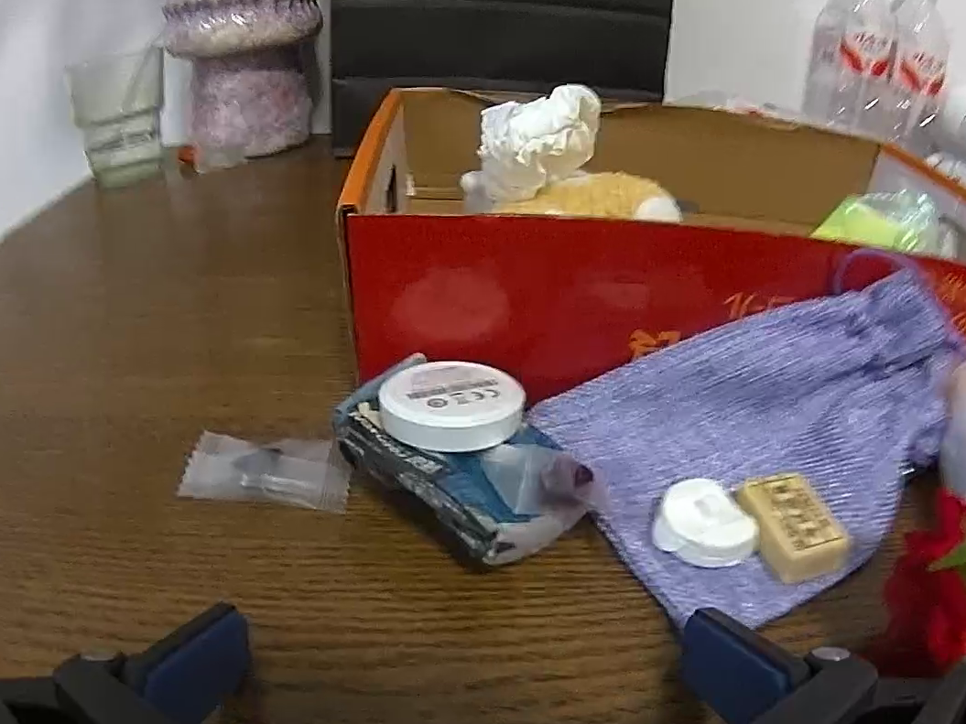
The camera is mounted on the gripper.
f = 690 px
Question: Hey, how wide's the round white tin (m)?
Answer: Around 0.039 metres.

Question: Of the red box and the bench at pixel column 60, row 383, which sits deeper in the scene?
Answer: The bench.

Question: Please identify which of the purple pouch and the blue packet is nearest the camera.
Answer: The blue packet.

